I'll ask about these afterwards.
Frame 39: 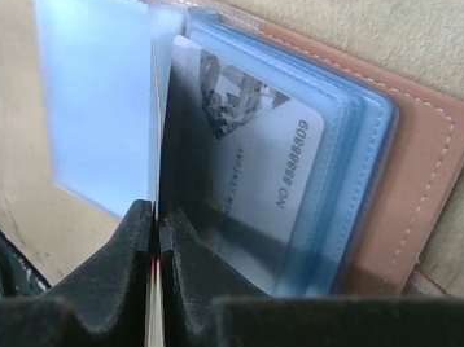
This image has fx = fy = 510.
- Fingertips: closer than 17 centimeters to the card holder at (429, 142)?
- Yes.
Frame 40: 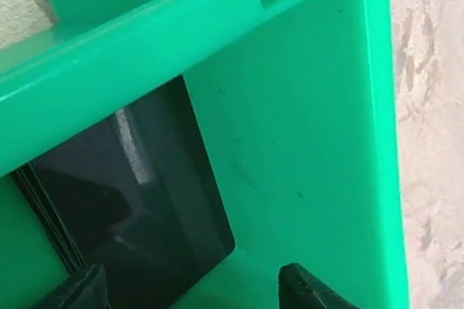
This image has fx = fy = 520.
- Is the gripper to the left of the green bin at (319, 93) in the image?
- Yes.
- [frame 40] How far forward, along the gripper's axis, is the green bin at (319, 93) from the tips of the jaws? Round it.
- Estimated 2 centimeters.
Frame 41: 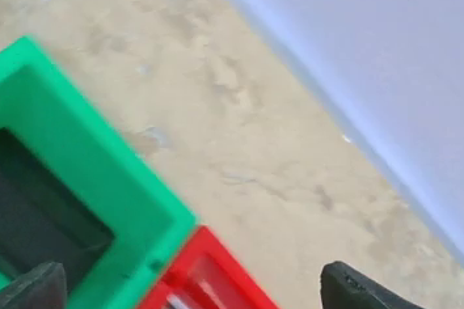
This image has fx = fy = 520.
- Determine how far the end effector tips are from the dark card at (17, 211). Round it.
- That's about 16 centimeters.
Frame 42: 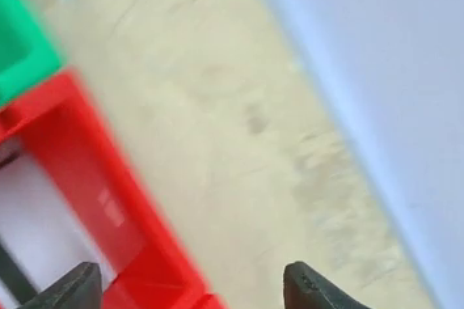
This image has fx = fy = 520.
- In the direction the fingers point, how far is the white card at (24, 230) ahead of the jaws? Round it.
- 8 centimeters more.
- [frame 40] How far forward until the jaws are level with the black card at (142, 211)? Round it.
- Something like 3 centimeters.
